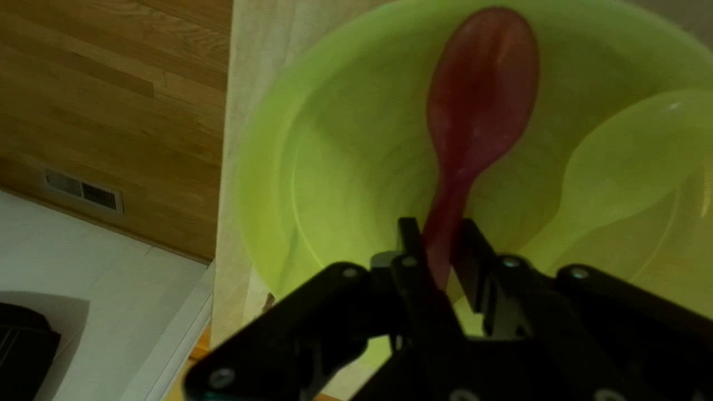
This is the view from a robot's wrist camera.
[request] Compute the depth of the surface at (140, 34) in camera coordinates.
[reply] roughly 45.2 in
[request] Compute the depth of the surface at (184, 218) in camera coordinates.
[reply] roughly 63.1 in
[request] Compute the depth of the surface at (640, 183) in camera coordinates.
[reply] roughly 5.6 in
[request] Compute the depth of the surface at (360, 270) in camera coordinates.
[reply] roughly 4.8 in
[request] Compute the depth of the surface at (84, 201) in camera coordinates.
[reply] roughly 65.1 in
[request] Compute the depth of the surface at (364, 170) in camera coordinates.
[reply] roughly 6.7 in
